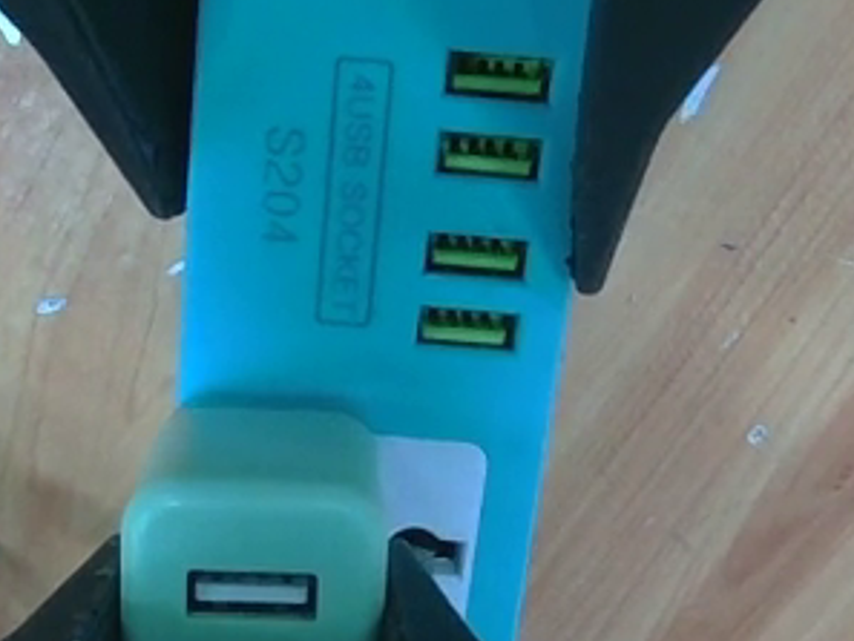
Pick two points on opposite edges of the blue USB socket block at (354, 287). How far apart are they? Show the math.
Real size ≈ 4.6 cm
Edge pixels: (185, 276), (567, 302)
Size in the image = √((567 - 185)² + (302 - 276)²) = 383 px
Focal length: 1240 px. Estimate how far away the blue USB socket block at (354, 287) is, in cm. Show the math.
Depth = focal length × real size / size in the image = 1240 × 4.6 / 383 = 14.9 cm
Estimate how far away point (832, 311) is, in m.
0.19
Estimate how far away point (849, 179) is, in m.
0.18
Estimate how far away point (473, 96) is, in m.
0.14
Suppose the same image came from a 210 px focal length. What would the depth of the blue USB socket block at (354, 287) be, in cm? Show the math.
Depth = focal length × real size / size in the image = 210 × 4.6 / 383 = 2.5 cm
